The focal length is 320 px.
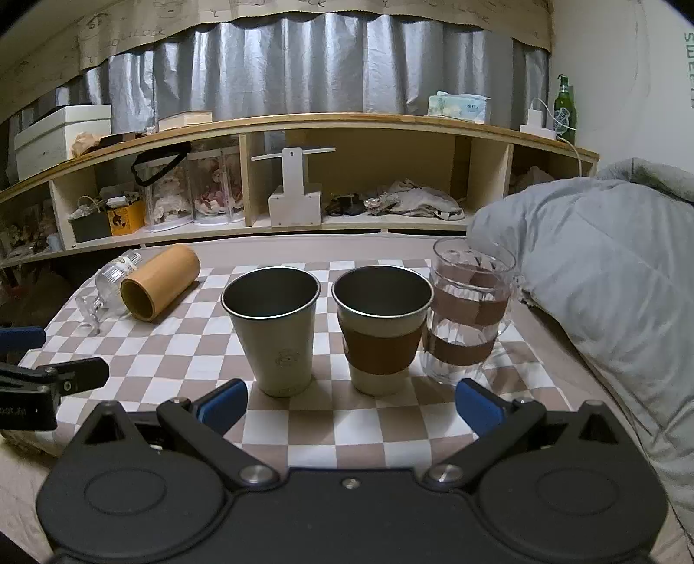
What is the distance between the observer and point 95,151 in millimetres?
610

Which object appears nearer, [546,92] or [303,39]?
[303,39]

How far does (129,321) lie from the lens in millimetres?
387

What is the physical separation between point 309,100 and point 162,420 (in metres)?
1.089

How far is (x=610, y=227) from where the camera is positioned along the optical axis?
1.387 ft

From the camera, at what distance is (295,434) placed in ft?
0.853

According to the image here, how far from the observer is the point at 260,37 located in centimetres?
77.7

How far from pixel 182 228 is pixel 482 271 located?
850 mm

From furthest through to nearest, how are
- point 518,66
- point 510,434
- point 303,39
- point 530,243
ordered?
1. point 518,66
2. point 303,39
3. point 530,243
4. point 510,434

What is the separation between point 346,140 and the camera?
3.036ft

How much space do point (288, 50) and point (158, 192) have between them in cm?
61.5

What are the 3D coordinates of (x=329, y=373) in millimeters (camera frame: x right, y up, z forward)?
(-25, -74, 324)

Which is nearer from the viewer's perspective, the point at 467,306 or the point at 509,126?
the point at 467,306

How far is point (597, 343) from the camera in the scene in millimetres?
390

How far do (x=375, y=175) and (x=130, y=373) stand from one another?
90.0 centimetres

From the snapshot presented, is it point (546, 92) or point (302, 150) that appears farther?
point (546, 92)

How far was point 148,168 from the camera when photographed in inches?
28.75

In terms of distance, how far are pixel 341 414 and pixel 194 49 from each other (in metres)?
1.170

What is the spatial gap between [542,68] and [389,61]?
0.616 meters

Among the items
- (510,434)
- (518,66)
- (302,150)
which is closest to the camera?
(510,434)

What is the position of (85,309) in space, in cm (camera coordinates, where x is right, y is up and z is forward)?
(-38.4, -1.2, 34.5)

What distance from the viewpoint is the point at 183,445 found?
2.59 inches

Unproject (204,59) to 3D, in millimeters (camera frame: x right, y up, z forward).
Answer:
(-498, 802, 761)
